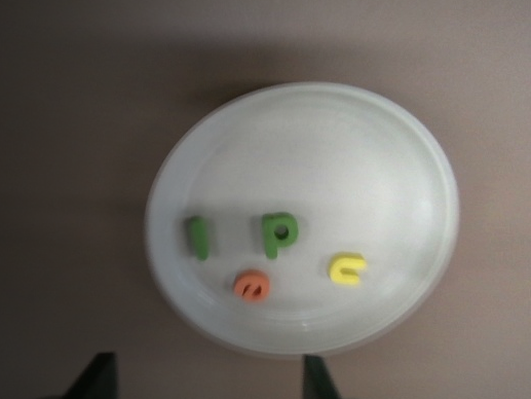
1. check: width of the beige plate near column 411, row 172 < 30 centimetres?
yes
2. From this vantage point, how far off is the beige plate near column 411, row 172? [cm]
Maybe 25.4 centimetres.
